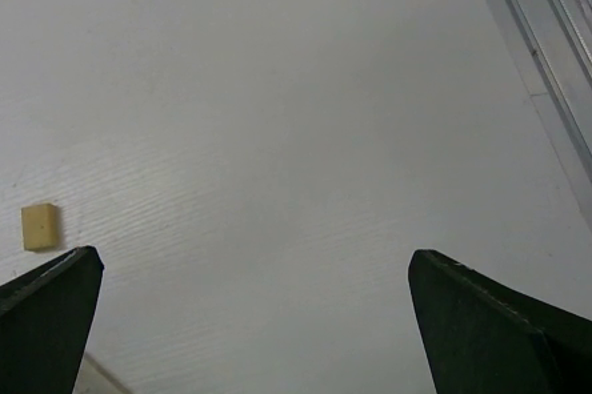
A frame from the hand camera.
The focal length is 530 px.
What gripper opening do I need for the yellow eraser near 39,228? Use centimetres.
about 2.7 centimeters
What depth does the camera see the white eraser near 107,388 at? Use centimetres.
about 35.0 centimeters
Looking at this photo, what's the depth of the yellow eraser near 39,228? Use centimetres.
about 38.0 centimeters
